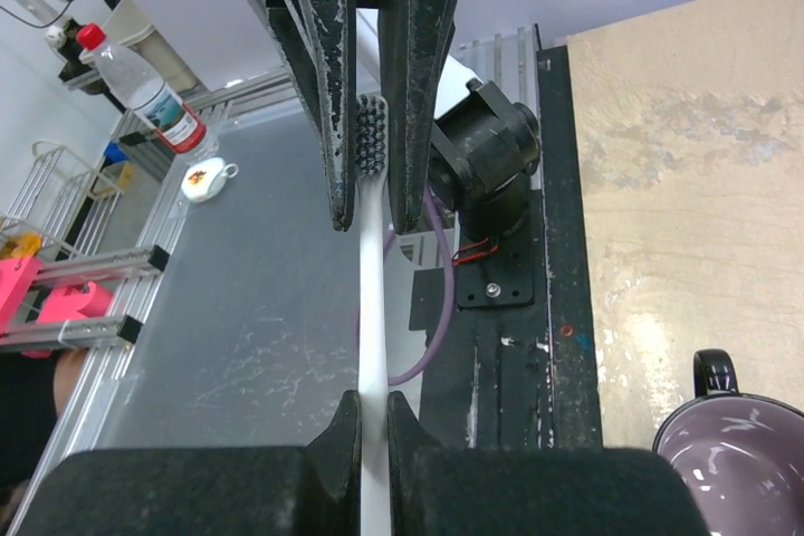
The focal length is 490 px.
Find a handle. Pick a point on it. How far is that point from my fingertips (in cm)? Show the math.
Where the fingertips would meet: at (377, 393), depth: about 14.6 cm
Handle: at (712, 367), depth: about 27.7 cm
Forward = object depth - fingertip depth = 27.7 - 14.6 = 13.1 cm
Right of the fingertips: about 19.2 cm
Down from the fingertips: about 1.8 cm
Straight-line distance = sqrt(forward^2 + right^2 + down^2) = sqrt(13.1^2 + 19.2^2 + 1.8^2) = 23.3 cm
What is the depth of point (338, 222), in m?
0.124
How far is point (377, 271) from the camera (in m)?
0.138
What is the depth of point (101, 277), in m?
0.701
